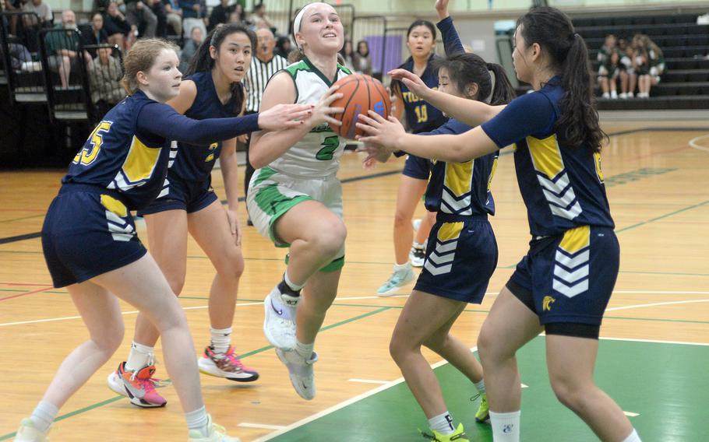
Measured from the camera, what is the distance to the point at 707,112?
22625 mm

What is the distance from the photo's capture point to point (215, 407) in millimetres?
4508

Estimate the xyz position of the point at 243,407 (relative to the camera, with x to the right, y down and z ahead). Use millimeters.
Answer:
(-513, 861, 4488)

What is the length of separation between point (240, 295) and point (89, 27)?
9065mm

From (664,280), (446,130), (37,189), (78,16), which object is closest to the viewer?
(446,130)

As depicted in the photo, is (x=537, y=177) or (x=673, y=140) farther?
(x=673, y=140)

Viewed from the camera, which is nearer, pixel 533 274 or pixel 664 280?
pixel 533 274

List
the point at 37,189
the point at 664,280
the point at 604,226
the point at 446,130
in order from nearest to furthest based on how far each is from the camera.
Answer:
1. the point at 604,226
2. the point at 446,130
3. the point at 664,280
4. the point at 37,189

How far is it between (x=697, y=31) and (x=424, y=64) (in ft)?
61.1

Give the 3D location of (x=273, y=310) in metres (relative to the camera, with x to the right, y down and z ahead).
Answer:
(-0.35, 0.39, 4.27)

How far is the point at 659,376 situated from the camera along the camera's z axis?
4738 mm

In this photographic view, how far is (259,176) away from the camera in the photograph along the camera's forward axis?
4.39 meters

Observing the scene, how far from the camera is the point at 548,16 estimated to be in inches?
130

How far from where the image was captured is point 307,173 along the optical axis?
4.29 m

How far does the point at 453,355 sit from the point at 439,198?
692mm

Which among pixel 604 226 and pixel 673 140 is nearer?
pixel 604 226

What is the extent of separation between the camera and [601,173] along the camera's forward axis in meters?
3.33

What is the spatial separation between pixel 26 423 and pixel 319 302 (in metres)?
1.32

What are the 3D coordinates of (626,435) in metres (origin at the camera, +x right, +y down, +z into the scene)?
(0.87, 0.69, 3.12)

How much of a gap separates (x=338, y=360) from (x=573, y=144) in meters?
2.39

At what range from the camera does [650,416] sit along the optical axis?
13.6 ft

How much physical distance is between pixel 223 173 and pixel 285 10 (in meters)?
17.3

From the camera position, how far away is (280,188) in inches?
168
